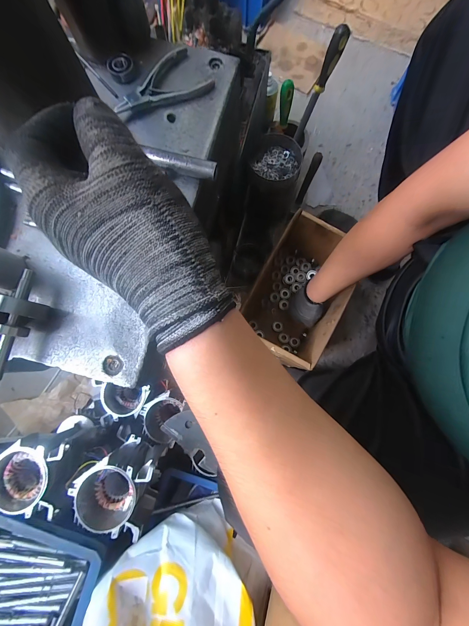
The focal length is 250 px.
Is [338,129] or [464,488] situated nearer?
[464,488]

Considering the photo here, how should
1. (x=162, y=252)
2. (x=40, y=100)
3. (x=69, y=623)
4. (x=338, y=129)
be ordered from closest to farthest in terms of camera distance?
1. (x=162, y=252)
2. (x=40, y=100)
3. (x=69, y=623)
4. (x=338, y=129)

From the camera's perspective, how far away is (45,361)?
28.3cm

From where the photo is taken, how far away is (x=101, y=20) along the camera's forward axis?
30.9cm

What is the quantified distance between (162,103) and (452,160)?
0.352m

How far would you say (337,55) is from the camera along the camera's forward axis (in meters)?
0.526

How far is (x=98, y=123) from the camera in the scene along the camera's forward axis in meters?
0.127

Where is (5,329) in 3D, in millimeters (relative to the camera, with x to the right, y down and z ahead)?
(-226, 16, 250)

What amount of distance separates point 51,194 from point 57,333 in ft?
0.704

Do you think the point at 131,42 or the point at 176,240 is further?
the point at 131,42

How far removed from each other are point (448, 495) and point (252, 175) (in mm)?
618

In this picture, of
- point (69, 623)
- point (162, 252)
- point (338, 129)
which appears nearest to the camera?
point (162, 252)

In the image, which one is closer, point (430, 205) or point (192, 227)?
point (192, 227)

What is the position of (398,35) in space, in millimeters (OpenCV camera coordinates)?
(585, -989, 899)

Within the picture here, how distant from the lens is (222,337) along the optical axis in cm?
13.5

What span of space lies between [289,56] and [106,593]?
4.827 feet

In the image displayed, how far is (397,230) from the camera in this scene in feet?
1.141

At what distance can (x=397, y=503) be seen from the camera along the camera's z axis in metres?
0.170

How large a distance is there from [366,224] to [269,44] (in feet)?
3.226

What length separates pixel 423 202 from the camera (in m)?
0.302

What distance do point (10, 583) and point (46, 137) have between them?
623 mm

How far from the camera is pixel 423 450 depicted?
29.1 centimetres

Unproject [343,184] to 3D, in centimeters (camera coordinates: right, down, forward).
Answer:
(34.5, -40.7, 80.2)
